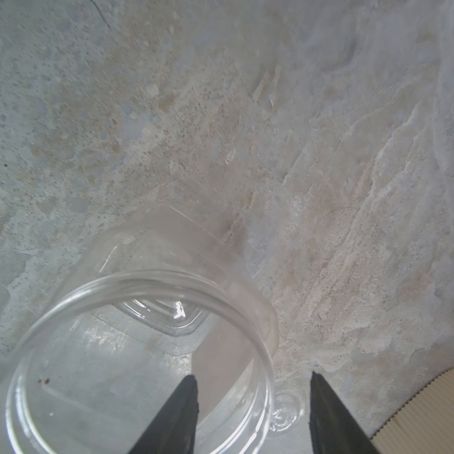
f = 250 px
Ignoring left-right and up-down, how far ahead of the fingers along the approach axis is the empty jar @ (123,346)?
Roughly 0.065 meters
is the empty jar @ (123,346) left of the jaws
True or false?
True
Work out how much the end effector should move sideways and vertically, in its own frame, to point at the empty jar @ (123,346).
Left: 0.093 meters / down: 0.057 meters
